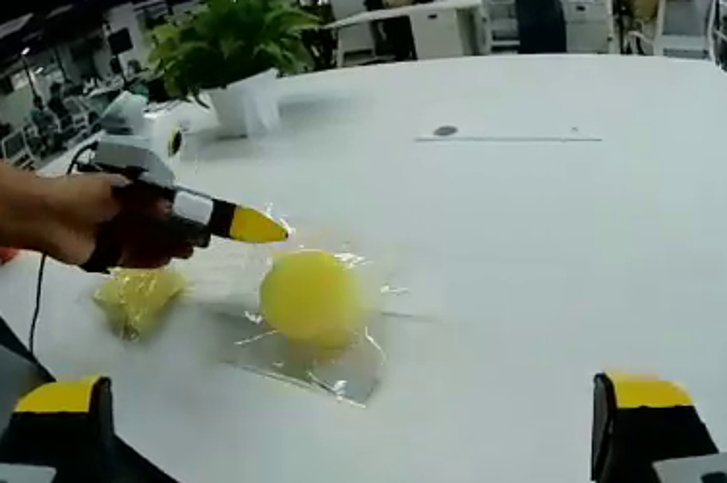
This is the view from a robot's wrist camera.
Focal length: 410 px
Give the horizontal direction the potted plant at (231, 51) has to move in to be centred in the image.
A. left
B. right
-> B.
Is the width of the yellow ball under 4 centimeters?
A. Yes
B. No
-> B.
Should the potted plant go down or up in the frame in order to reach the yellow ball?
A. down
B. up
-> A.
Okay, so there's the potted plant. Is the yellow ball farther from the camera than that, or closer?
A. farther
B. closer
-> B.
